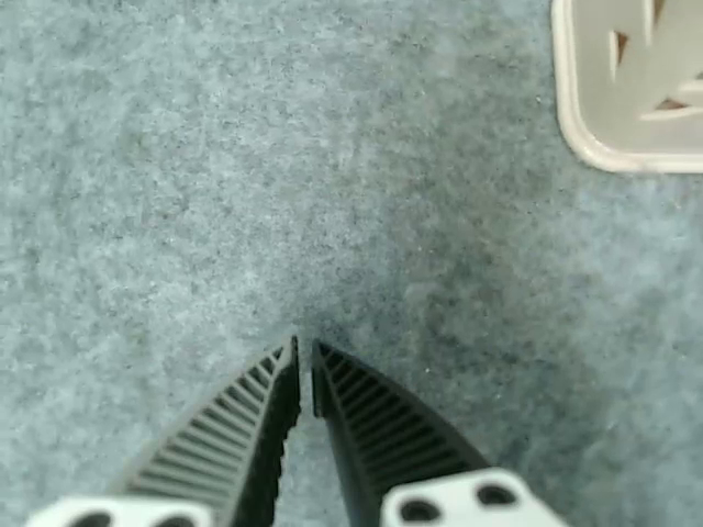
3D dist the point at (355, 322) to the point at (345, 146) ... 2 inches.
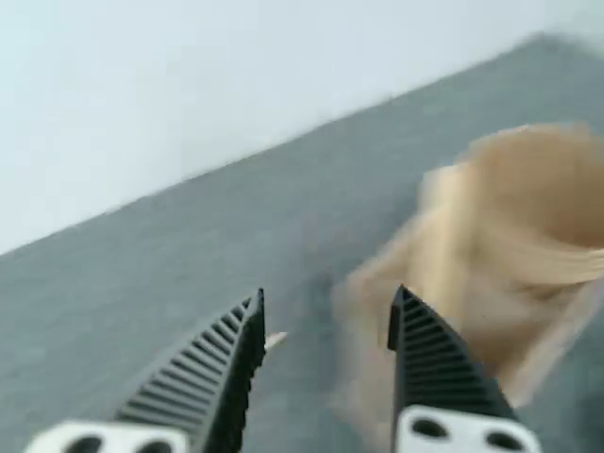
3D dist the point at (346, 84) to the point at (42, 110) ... 12 inches.
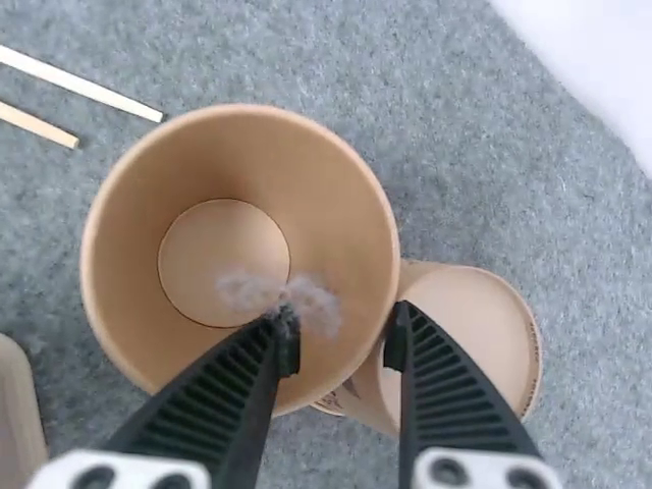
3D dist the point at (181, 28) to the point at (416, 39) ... 4 inches.
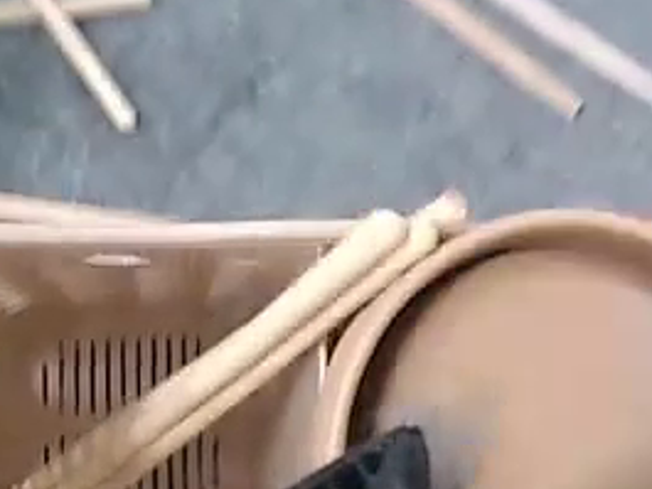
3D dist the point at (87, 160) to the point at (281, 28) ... 3 inches.
